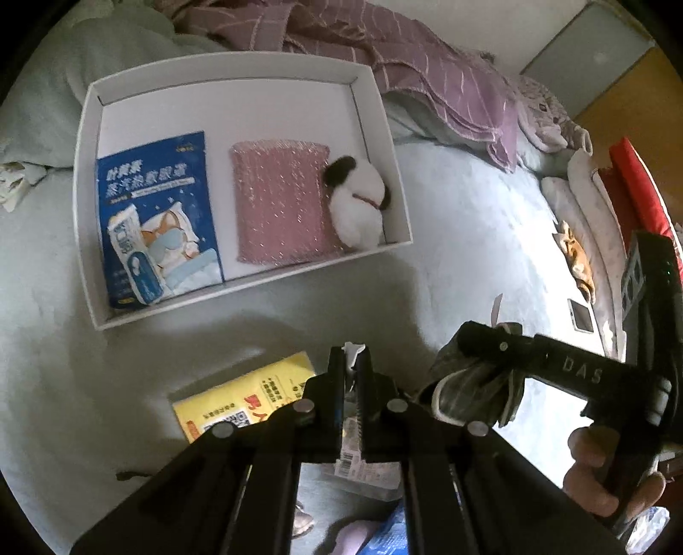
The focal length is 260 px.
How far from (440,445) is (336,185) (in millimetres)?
189

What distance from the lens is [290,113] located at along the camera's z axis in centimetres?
19.8

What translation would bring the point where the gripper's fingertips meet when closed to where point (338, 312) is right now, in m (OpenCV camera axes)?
(-0.007, -0.013, 0.083)

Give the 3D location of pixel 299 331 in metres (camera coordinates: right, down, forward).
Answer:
(-0.036, 0.034, 0.195)

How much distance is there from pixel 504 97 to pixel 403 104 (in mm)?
299

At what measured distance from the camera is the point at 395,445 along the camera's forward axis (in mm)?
64

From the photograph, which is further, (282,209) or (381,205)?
(381,205)

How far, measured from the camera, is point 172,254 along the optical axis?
0.533 ft

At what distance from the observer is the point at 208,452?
0.168 feet

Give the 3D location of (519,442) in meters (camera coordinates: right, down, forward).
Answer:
(0.224, 0.203, 0.239)

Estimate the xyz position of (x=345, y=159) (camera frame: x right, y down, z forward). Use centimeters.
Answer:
(-0.1, -10.5, 19.8)

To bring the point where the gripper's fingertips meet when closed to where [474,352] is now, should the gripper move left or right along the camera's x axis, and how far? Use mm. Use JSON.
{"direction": "right", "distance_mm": 82}

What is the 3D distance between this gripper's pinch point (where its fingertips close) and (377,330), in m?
0.095

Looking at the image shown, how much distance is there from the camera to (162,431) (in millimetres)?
127

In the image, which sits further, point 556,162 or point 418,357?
point 556,162

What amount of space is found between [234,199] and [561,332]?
54.3cm

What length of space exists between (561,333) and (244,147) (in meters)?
0.555

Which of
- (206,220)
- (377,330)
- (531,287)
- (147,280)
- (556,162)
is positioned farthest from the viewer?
(556,162)

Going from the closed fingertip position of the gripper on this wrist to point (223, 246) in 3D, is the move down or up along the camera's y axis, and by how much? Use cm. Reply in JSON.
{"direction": "up", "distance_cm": 6.5}

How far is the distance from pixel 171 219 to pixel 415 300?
226 mm

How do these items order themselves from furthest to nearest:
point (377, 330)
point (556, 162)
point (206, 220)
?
point (556, 162) > point (377, 330) > point (206, 220)

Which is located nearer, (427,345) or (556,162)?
(427,345)

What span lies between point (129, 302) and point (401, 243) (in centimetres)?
22.9

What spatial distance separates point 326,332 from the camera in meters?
0.203

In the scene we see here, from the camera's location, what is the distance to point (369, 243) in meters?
0.214

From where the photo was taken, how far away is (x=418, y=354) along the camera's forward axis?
22.9cm

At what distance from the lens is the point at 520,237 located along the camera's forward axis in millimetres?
400
